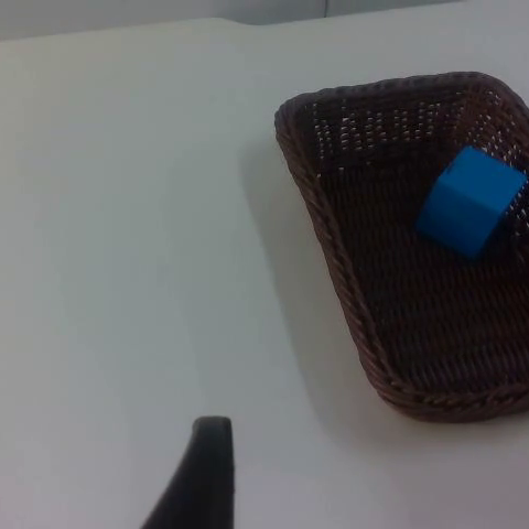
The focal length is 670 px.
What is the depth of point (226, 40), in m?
0.717
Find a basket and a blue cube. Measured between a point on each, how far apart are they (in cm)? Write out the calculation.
Basket: pixel (324, 220), depth ≈ 45.5 cm
Blue cube: pixel (470, 201), depth ≈ 46.8 cm
Offset across the image ≈ 10.3 cm
Depth offset = 46.8 - 45.5 = 1.3 cm
Distance = sqrt(offset across the image^2 + depth offset^2) = sqrt(10.3^2 + 1.3^2) = 10.4 cm
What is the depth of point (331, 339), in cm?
46.9
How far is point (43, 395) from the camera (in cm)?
44.4
